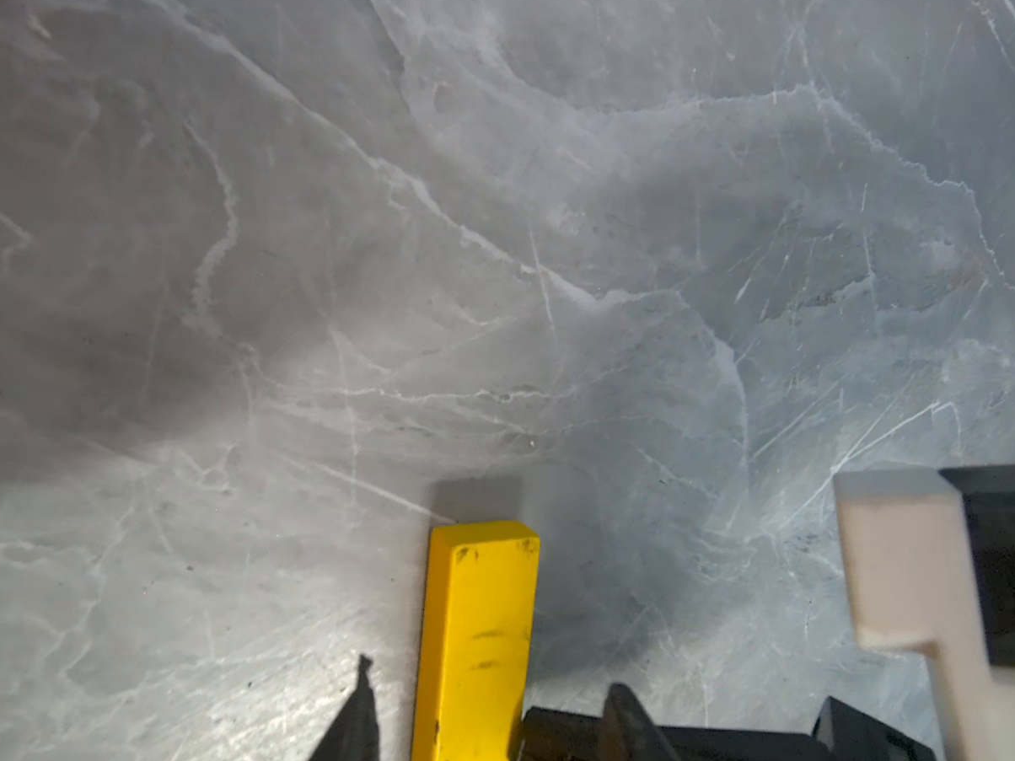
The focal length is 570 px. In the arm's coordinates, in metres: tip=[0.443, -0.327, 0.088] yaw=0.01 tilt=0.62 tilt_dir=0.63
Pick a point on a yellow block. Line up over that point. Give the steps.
Yellow block: pixel (481, 558)
Spot straight below the gripper: (369, 565)
Error right in the picture ≈ 0.027 m
Error up in the picture ≈ 0.002 m
Picture right, in the arm's axes = (cos(yaw), sin(yaw)) = (cos(0.01), sin(0.01)) = (1.000, 0.010)
Picture up, in the arm's axes = (-sin(yaw), cos(yaw)) = (-0.010, 1.000)
Move = error right * picture right + error up * picture up = 0.027 * (1.000, 0.010) + 0.002 * (-0.010, 1.000) = (0.027, 0.002) m
Target = tip + move = (0.443, -0.327) + (0.027, 0.002) = (0.470, -0.325) m
Length of the move = sqrt(0.027^2 + 0.002^2) = 0.027 m
Lined up before the move (within 0.02 m)? 0.027 >= 0.02, so no
